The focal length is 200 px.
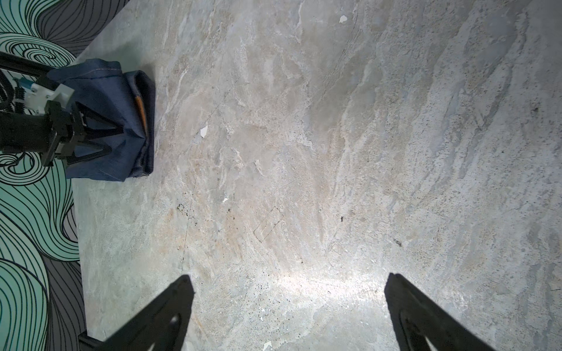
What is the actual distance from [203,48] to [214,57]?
0.031m

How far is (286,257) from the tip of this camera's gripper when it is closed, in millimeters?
171

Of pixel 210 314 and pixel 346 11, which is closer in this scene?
pixel 346 11

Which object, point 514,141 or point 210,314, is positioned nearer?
point 514,141

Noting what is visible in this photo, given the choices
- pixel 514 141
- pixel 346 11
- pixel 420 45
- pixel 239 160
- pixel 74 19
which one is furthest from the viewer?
pixel 74 19

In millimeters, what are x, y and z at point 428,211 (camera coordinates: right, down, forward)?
(140, 34, 192)

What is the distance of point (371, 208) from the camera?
0.214 meters

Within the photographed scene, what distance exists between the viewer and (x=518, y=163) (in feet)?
0.541

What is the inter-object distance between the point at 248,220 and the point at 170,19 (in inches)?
14.31

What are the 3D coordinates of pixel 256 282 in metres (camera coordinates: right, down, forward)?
(-0.040, 0.143, 0.279)

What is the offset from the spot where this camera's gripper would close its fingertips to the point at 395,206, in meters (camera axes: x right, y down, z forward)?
(0.114, -0.019, 0.109)

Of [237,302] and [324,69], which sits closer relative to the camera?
[324,69]

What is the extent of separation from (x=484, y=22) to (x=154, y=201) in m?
0.504

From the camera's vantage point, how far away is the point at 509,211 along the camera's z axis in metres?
0.167

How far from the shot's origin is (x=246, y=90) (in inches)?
11.14

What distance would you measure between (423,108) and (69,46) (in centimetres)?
84.7

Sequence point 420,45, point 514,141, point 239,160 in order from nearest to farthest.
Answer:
point 514,141
point 420,45
point 239,160

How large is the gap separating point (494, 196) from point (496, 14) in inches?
5.81

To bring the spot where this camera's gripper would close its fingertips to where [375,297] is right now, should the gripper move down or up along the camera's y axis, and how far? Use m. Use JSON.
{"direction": "down", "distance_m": 0.074}

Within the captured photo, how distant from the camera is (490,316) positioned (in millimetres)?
173

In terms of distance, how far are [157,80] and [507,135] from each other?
19.39 inches

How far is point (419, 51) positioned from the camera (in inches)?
7.64

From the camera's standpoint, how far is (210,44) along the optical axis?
12.29 inches

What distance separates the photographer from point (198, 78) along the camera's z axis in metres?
0.324

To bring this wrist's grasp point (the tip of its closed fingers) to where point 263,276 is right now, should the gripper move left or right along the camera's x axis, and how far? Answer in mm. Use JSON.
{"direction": "left", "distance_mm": 30}

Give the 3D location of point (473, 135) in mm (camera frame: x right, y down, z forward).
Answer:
(170, -32, 177)

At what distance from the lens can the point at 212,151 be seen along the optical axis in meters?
0.311
